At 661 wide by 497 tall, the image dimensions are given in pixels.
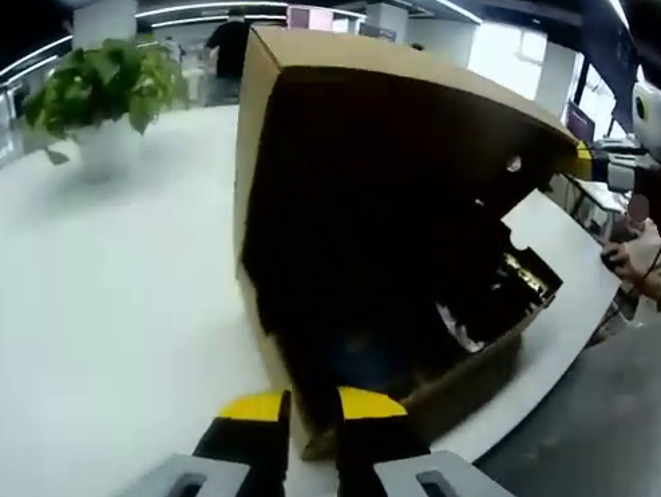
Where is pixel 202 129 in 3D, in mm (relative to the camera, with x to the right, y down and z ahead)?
(-355, -343, 692)

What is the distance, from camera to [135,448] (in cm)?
13.8

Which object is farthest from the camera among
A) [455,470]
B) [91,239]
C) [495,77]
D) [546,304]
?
[495,77]

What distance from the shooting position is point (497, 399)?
21.5 centimetres

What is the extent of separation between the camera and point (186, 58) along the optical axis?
3805 millimetres

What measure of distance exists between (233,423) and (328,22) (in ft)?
12.691

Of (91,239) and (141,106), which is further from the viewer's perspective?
(141,106)

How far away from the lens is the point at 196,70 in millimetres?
2456

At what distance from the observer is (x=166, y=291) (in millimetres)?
265

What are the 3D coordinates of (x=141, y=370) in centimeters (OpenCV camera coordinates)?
(-16.7, 10.6, 19.2)

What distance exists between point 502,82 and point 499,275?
5.631 meters

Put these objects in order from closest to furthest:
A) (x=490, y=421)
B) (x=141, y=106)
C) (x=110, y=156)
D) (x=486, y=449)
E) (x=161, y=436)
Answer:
(x=161, y=436), (x=486, y=449), (x=490, y=421), (x=141, y=106), (x=110, y=156)

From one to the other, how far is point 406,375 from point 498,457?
13.2 cm

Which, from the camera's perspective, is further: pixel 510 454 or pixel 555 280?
pixel 555 280

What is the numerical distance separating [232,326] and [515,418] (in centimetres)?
30.0

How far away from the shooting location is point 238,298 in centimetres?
27.6

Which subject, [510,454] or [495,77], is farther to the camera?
[495,77]

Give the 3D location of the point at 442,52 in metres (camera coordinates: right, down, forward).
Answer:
(2.420, -4.152, 4.596)

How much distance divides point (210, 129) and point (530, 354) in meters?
0.856

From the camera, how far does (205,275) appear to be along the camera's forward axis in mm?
292

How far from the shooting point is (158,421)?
0.162 metres

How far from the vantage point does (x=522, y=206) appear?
60.5cm

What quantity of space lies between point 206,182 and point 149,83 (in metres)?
0.257
